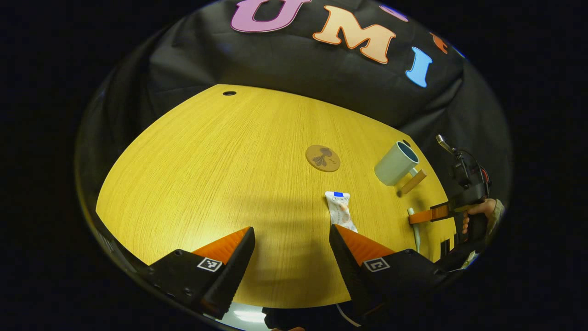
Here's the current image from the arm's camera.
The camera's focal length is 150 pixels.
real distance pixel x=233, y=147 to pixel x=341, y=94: 50.0 cm
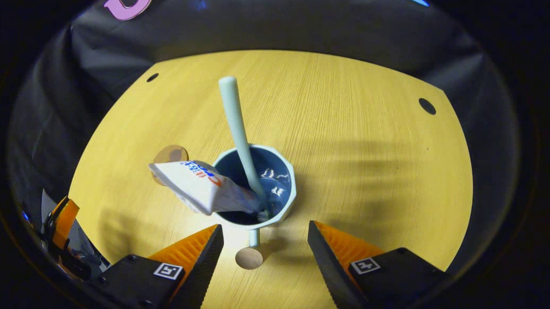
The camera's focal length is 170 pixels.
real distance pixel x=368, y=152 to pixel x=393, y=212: 11.1 cm
